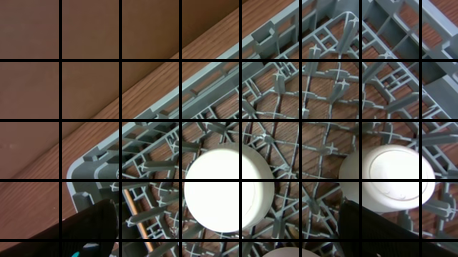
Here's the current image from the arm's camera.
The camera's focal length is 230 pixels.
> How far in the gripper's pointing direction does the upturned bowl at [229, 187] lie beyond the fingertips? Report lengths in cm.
14.6
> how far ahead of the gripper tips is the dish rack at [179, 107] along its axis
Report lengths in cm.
25.1
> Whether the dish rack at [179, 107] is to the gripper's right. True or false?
False.
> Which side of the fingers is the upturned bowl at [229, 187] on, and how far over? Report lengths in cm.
right 0.2
